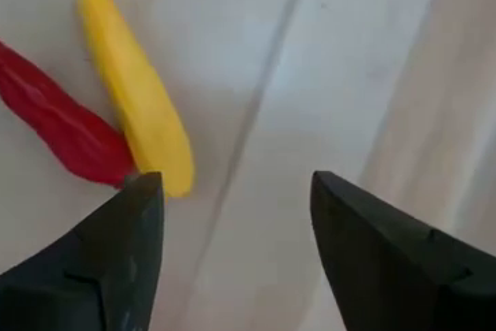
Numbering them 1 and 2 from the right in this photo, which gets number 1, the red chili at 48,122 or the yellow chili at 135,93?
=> the yellow chili
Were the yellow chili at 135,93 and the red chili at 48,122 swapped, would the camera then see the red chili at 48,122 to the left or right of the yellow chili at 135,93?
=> right
